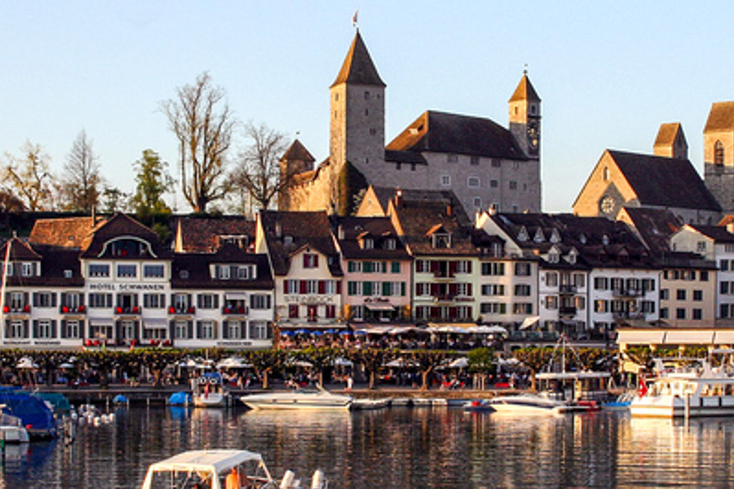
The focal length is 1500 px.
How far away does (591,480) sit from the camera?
55505mm

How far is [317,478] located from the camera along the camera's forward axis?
4067 cm

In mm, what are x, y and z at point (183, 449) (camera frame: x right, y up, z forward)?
(-8044, -8995, 66185)

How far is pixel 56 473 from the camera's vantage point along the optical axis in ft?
194

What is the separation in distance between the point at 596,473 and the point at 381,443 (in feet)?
47.9

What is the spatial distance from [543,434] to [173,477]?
140 ft

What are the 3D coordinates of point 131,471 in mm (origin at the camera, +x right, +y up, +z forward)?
(-9067, -8772, 58351)

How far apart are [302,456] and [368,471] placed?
6.23 m

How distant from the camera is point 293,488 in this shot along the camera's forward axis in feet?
131

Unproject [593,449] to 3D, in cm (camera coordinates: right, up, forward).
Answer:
(1043, -946, 6879)

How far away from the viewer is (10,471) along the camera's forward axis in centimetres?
6058

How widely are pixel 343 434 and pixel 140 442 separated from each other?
1066 cm

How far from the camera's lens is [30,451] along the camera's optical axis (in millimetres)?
69448

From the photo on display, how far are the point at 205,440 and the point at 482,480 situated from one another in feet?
65.8

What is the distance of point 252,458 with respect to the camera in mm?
38911

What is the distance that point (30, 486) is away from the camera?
54.9m

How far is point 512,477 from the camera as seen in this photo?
56.7 meters

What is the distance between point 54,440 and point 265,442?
1171 centimetres
